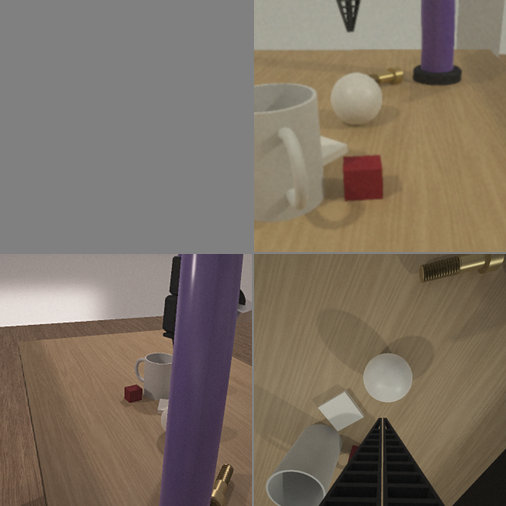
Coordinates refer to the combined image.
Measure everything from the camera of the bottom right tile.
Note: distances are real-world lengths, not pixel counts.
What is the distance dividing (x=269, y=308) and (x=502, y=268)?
32.1 centimetres

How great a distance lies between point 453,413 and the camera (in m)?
0.286

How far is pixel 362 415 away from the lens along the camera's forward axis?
10.98 inches

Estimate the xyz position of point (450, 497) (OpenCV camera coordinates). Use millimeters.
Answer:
(154, 257, 356)

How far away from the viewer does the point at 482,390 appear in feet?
0.889

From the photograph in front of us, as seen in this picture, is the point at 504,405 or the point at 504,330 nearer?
the point at 504,330

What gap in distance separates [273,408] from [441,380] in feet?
0.959

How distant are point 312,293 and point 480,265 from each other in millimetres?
215

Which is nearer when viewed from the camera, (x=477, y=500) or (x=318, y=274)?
(x=318, y=274)

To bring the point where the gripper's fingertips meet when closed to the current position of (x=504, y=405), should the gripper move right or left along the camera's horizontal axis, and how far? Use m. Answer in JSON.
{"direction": "right", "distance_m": 0.211}

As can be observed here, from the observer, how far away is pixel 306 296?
0.227 meters

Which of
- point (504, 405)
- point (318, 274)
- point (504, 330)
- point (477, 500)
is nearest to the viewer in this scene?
point (318, 274)

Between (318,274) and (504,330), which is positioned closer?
(318,274)

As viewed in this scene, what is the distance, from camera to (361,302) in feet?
0.750

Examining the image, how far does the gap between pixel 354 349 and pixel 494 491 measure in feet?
2.079

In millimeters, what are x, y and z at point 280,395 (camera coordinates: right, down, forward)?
(-169, 26, 278)

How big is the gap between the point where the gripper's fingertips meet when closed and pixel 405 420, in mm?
154

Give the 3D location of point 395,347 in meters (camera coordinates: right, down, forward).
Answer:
(0.024, -0.050, 0.249)

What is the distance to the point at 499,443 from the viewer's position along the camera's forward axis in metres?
0.307

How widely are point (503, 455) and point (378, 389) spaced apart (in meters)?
0.590

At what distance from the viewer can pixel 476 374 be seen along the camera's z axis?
0.262 m

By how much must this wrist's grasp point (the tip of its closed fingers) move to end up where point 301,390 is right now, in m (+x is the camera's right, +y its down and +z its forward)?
(-0.135, -0.019, 0.126)

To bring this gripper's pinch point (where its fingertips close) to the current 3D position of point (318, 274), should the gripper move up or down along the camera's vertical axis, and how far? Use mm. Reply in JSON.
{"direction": "up", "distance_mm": 177}

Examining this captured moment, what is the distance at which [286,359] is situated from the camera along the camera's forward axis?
0.844ft

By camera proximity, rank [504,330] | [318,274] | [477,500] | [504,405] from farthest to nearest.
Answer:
[477,500], [504,405], [504,330], [318,274]

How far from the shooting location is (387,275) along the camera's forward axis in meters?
0.218

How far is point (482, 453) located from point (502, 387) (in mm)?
138
